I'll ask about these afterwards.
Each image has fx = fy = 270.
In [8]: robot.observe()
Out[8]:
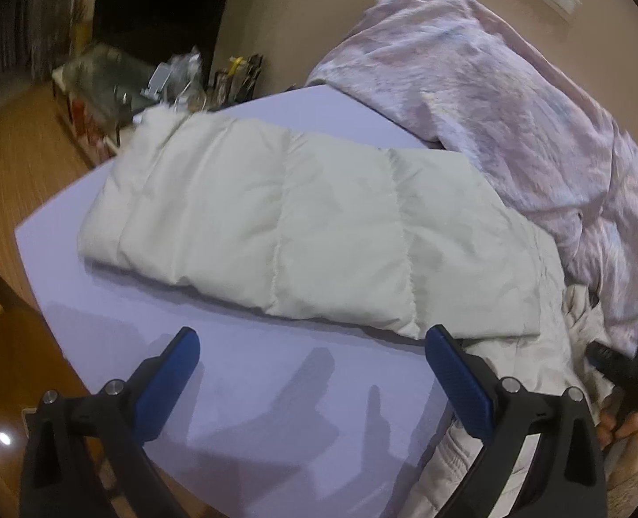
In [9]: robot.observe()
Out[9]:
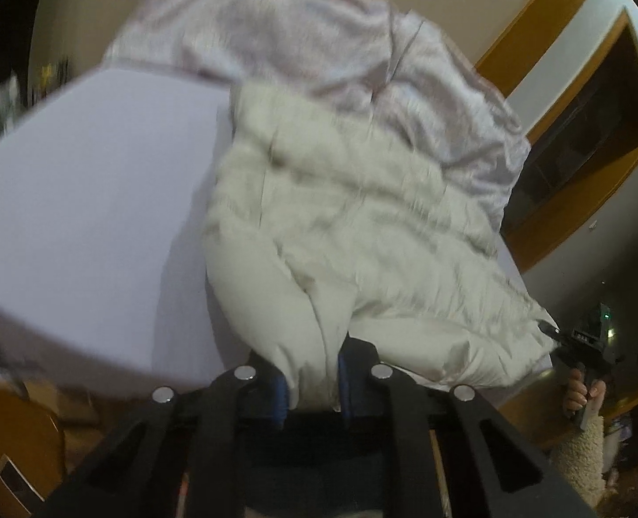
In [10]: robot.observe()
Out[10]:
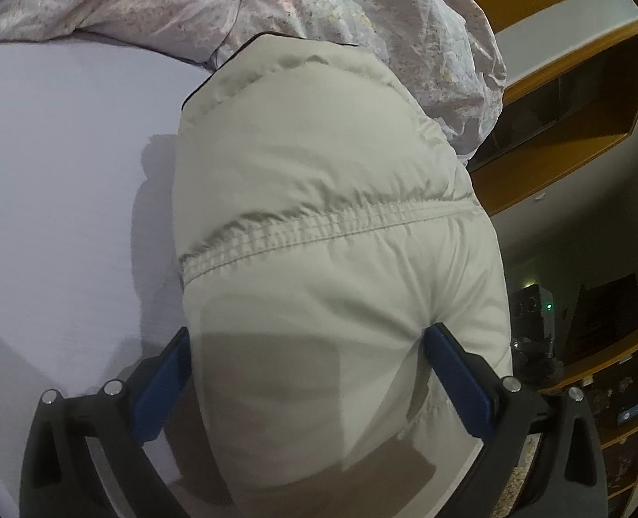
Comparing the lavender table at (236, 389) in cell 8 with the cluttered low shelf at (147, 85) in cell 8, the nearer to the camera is the lavender table.
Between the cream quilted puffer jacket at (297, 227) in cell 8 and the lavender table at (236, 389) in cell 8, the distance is 10.3 centimetres.
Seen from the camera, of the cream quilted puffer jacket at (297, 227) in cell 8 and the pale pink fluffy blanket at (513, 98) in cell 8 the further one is the pale pink fluffy blanket.
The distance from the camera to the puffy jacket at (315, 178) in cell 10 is 9.4 centimetres.
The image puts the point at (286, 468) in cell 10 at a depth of 8.1 centimetres.
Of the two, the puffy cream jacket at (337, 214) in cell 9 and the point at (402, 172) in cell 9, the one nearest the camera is the puffy cream jacket at (337, 214) in cell 9.
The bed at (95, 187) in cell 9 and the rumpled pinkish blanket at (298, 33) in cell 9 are 45.6 centimetres apart.
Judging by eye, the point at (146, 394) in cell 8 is 6.2 centimetres from the camera.
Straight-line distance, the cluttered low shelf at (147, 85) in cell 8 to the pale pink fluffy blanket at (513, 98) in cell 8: 79.6 centimetres.
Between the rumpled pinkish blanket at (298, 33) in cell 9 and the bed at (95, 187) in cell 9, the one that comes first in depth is the bed.
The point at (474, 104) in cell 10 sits 34.9 centimetres from the camera.
